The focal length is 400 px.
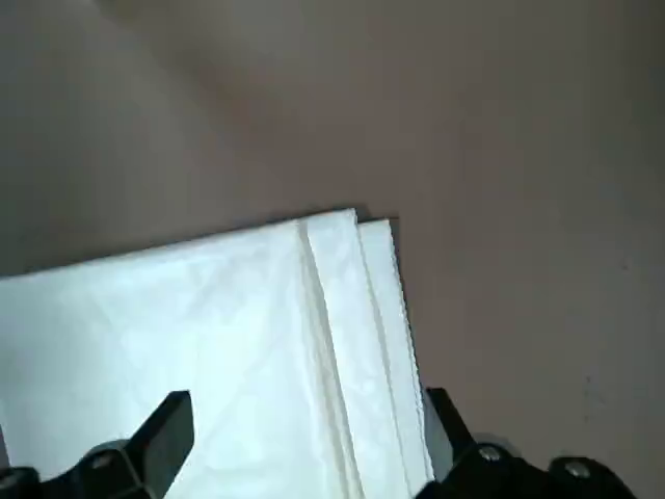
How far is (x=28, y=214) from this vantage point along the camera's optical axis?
0.361m

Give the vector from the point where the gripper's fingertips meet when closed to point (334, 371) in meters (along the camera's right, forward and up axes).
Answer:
(0.009, 0.153, -0.038)

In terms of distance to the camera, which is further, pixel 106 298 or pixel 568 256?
pixel 106 298

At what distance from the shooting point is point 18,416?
38.1 cm

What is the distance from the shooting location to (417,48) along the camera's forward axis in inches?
11.19

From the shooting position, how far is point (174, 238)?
0.333 meters

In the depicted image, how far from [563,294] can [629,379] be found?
0.236 ft

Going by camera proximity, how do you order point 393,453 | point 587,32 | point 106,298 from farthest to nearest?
1. point 106,298
2. point 393,453
3. point 587,32

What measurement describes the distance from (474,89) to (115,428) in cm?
40.9

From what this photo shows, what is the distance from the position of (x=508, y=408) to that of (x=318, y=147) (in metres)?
0.237

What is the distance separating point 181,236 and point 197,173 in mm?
54

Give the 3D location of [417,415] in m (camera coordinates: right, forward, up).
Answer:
(0.062, 0.300, -0.123)

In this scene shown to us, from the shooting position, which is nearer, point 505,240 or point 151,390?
point 505,240

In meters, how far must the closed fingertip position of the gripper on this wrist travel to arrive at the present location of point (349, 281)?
0.150

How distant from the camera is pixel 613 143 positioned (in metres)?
0.264

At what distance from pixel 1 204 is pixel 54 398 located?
0.186 meters

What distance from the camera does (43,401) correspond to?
374 millimetres

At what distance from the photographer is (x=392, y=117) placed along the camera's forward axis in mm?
292

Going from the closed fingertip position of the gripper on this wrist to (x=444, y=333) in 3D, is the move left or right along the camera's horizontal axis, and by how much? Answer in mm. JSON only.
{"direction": "right", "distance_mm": 90}

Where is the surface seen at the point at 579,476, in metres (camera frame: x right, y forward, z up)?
(0.053, 0.087, -0.049)

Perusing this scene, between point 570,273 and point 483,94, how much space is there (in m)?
0.138

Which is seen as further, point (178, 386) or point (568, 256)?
point (178, 386)

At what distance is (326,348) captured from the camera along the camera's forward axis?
30.8 cm

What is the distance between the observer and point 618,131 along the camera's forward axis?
26.3 centimetres

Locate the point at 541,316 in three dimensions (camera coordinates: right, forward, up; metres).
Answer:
(0.146, 0.280, -0.046)

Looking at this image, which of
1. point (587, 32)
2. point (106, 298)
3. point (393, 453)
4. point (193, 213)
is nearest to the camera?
point (587, 32)

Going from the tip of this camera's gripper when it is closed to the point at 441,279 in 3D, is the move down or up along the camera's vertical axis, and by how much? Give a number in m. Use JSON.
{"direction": "up", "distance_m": 0.034}
